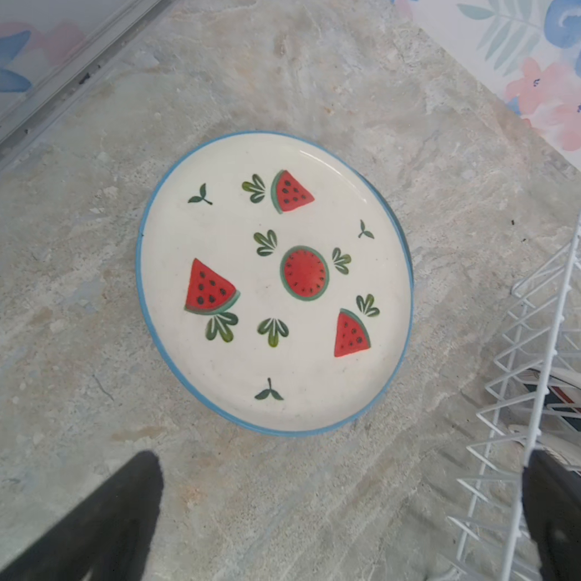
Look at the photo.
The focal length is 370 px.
- How far apart are the fingertips and the plate near x=275, y=274?
- 18.6 cm.
